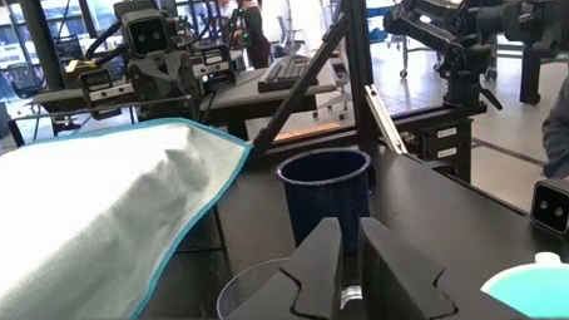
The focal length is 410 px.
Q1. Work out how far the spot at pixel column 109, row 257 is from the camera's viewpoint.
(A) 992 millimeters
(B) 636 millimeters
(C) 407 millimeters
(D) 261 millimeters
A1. D

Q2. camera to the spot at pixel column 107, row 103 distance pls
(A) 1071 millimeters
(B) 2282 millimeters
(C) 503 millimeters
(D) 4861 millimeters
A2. C

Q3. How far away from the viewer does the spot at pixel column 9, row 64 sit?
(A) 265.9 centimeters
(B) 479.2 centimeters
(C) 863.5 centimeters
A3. B

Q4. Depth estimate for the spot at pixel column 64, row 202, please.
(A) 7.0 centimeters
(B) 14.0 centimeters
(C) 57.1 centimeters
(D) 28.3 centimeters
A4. D

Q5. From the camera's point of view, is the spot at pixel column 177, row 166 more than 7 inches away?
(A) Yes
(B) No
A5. A

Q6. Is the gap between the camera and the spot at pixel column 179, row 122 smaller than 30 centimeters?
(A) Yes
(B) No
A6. B

